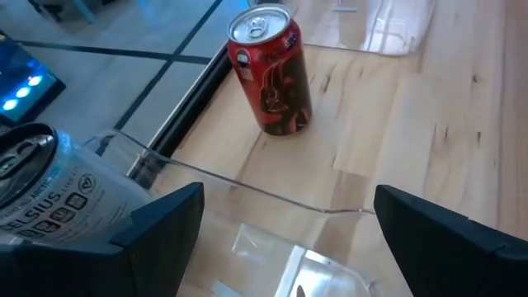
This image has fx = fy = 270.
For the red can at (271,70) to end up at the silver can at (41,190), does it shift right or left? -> Left
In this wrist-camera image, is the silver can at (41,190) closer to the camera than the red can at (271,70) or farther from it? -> Closer
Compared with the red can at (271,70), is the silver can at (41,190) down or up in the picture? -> Down
